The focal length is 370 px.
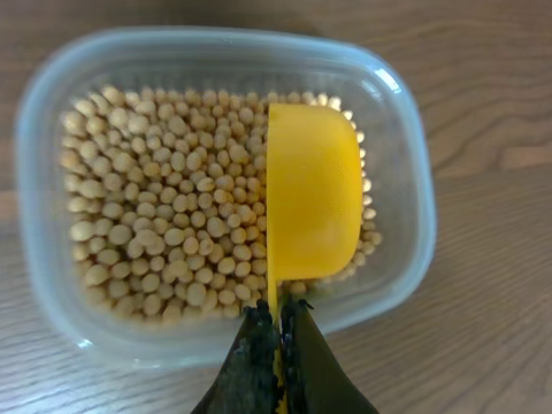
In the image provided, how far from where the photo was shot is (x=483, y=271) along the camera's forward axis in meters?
0.283

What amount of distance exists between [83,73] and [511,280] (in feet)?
1.044

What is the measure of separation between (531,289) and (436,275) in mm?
101

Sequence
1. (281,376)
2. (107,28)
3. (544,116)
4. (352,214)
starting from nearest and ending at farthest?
(281,376), (352,214), (107,28), (544,116)

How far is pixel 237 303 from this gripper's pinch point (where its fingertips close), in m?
0.051

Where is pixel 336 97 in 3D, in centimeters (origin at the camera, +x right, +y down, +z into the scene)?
(2.9, -5.3, 17.9)

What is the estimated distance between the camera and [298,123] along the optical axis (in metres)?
0.118

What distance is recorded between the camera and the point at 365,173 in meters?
0.193

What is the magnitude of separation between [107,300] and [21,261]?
75 mm

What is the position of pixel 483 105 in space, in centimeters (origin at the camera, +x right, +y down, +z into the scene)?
(16.7, -8.2, 30.2)

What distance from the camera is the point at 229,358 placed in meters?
0.074

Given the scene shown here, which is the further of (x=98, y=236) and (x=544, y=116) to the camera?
(x=544, y=116)

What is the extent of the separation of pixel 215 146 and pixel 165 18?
0.101 m

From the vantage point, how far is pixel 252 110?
0.169 m

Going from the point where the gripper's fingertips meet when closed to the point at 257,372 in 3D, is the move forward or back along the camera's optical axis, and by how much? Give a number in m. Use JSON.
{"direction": "back", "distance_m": 0.026}

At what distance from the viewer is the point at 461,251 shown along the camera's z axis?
277 mm

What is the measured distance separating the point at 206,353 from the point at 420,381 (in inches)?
7.25

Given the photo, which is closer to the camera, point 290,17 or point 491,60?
point 290,17

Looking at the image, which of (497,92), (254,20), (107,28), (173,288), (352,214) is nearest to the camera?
(352,214)

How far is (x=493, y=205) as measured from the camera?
295mm

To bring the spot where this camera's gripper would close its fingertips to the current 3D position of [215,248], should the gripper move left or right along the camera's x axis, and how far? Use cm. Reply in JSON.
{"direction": "left", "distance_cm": 2.1}

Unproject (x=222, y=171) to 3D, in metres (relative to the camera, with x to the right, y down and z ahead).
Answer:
(-0.023, -0.015, 0.157)

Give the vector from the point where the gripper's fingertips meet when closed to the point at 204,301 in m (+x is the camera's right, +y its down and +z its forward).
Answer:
(-0.024, 0.001, 0.043)

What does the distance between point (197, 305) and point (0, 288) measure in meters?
0.100

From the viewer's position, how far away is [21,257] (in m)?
0.169

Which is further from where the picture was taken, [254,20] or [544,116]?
[544,116]

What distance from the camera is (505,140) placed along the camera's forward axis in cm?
30.7
